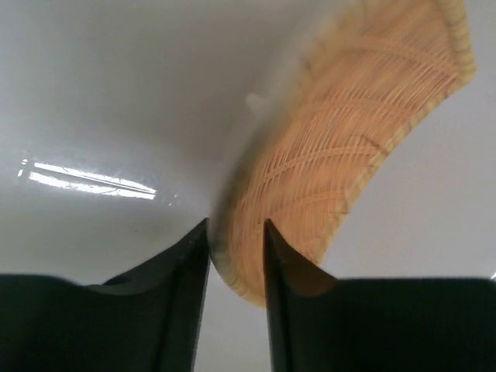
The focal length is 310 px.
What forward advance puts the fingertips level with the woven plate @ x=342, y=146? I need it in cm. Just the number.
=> 8.1
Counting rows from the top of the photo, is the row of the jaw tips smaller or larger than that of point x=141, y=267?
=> smaller
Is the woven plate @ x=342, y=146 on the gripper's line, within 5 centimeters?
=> no
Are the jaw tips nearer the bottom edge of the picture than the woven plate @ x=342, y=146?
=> yes
